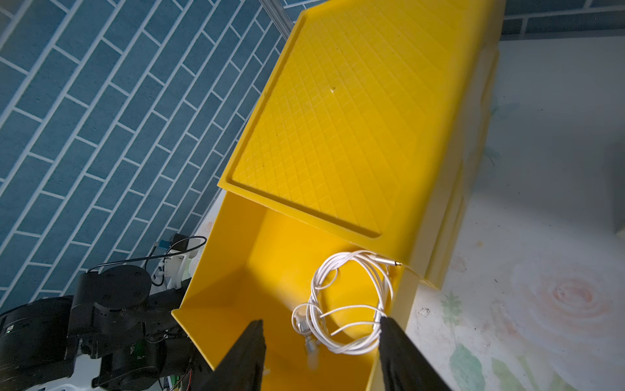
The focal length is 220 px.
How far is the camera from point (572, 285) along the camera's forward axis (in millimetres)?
224

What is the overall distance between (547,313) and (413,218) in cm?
24.4

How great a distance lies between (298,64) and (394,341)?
220mm

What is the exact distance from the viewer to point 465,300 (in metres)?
0.264

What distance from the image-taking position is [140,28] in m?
0.464

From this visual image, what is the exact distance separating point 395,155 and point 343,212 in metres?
0.043

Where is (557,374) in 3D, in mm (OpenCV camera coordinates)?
(232, 154, 209)

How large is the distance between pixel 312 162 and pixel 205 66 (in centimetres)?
58.1

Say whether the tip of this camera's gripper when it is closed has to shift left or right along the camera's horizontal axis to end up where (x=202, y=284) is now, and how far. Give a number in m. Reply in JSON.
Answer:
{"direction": "left", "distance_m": 0.112}

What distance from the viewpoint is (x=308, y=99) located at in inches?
7.30

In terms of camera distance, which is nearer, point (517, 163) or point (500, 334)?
point (500, 334)

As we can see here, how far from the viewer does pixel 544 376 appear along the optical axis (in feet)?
0.699

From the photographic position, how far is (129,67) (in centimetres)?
47.4

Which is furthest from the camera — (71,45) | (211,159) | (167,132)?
(211,159)

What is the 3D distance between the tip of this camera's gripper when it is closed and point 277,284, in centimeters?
13.2

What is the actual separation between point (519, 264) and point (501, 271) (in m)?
0.019

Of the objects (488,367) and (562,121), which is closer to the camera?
(488,367)

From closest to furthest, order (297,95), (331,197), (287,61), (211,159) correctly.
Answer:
1. (331,197)
2. (297,95)
3. (287,61)
4. (211,159)

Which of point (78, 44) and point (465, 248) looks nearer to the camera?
point (465, 248)

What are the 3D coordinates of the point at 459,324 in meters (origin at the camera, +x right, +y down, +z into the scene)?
(0.171, 0.134, 0.259)

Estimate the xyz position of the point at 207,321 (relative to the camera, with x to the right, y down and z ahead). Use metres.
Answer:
(-0.100, 0.102, 0.203)

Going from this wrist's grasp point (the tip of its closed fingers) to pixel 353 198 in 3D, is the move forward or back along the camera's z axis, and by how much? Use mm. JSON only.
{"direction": "forward", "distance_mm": 36}

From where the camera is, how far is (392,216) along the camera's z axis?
0.114 metres

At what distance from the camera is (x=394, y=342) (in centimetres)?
7.8

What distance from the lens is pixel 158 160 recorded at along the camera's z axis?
22.41 inches

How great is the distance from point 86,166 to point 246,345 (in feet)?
2.093

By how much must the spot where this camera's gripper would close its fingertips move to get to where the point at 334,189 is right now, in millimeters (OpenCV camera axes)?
(11, -59, 45)
